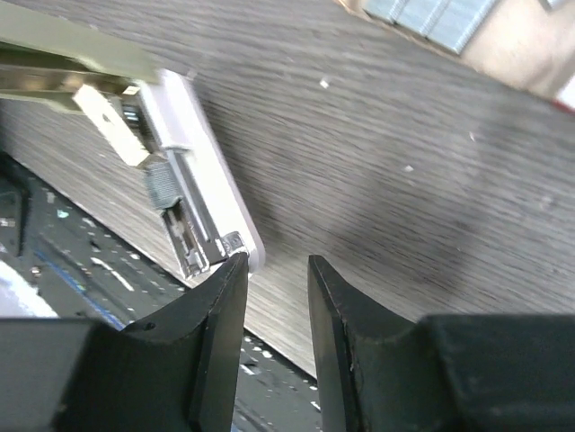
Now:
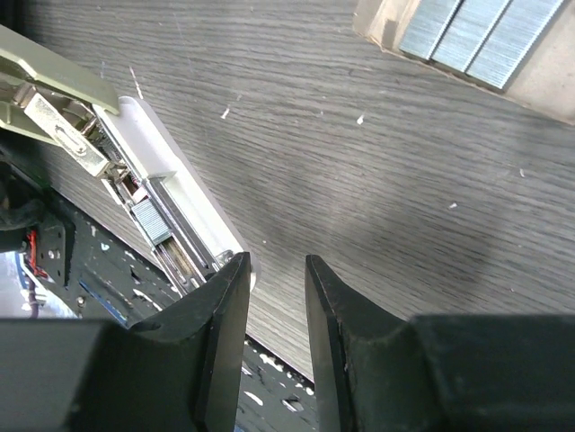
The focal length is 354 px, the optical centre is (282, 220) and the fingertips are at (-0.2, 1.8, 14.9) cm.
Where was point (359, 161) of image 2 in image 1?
[322, 124]
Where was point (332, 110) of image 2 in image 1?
[299, 73]
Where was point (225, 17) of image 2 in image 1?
out of view
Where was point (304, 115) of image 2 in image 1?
[270, 78]
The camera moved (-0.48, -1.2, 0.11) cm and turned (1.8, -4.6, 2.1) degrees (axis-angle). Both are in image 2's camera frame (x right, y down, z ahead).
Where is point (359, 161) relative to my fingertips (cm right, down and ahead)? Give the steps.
Same point in image 1: (322, 124)
Lens distortion: small
Corrected for the turn = (322, 124) rotated by (-1.8, 4.6, -2.1) degrees = (347, 133)
Disparity in y = 133 - 161 = -28 px
Pixels from centre = 133 - 220 = -87 px
Depth = (focal length * move down - pixels from centre * move ahead) / disparity = (354 * (-1.2) - (-87) * 0.11) / (-28) = (-424.8 - (-9.57)) / (-28) = -415.23 / (-28) = 14.8 cm
Right of the camera = (x - centre x) * depth / focal length = (359 - 282) * 14.8 / 354 = 3.2 cm
Down from the camera = (y - centre y) * depth / focal length = (161 - 220) * 14.8 / 354 = -2.5 cm
From the fingertips = (right, down, depth) - fingertips = (3.2, -2.5, 14.8) - (-0.2, 1.8, 14.9) = (3.4, -4.3, -0.1) cm
Would the fingertips close on that exact spot? no
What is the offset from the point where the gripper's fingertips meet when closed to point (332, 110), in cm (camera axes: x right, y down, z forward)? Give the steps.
Same point in image 1: (299, 73)
Lens distortion: small
Corrected for the turn = (299, 73) rotated by (-1.8, 4.6, -2.1) degrees = (322, 84)
Disparity in y = 84 - 110 = -26 px
Pixels from centre = 84 - 220 = -136 px
Depth = (focal length * move down - pixels from centre * move ahead) / disparity = (354 * (-1.2) - (-136) * 0.11) / (-26) = (-424.8 - (-14.96)) / (-26) = -409.84 / (-26) = 15.8 cm
Right of the camera = (x - centre x) * depth / focal length = (332 - 282) * 15.8 / 354 = 2.2 cm
Down from the camera = (y - centre y) * depth / focal length = (110 - 220) * 15.8 / 354 = -4.9 cm
From the fingertips = (right, down, depth) - fingertips = (2.2, -4.9, 15.8) - (-0.2, 1.8, 14.9) = (2.4, -6.7, 0.9) cm
Would the fingertips close on that exact spot? no
